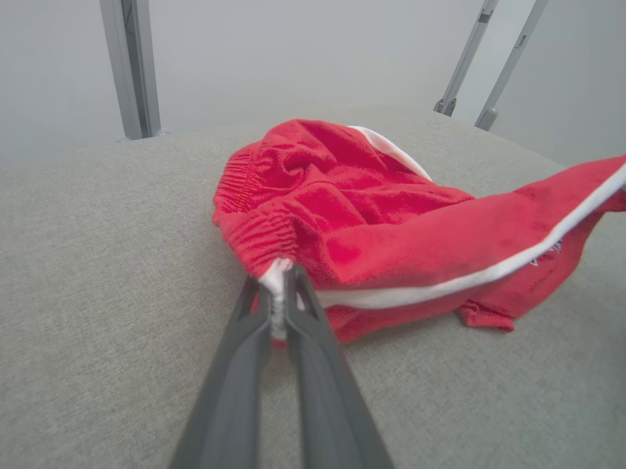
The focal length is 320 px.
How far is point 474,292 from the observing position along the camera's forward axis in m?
0.177

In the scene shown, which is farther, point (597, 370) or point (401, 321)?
point (597, 370)

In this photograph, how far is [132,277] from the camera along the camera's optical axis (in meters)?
0.167

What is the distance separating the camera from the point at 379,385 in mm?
155

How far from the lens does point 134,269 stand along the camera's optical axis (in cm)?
17.2

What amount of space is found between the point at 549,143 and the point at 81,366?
3.956ft

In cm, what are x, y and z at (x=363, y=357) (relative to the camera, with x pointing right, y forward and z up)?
(2.6, 16.4, -6.3)

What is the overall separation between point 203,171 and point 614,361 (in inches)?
12.67

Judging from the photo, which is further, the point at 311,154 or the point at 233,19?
the point at 233,19

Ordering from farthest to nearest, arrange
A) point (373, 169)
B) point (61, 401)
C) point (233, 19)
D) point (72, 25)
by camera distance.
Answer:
point (233, 19) > point (72, 25) > point (373, 169) > point (61, 401)

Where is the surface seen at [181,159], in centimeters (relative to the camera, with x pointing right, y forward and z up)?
(-11.9, 28.4, 6.9)

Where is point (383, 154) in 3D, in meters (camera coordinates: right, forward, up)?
(0.058, 0.273, 0.066)

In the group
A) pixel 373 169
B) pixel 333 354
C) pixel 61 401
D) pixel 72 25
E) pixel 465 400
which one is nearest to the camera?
pixel 333 354

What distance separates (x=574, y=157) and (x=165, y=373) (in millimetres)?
1159

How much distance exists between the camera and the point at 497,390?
16.9cm

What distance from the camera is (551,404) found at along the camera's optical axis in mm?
172

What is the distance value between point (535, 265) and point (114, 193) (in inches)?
11.17

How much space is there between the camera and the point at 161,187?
23.8 centimetres

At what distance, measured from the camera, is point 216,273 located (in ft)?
0.597

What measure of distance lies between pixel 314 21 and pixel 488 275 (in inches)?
27.52

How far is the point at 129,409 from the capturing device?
119 mm

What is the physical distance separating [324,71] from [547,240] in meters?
0.715

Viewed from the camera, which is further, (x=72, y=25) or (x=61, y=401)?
(x=72, y=25)
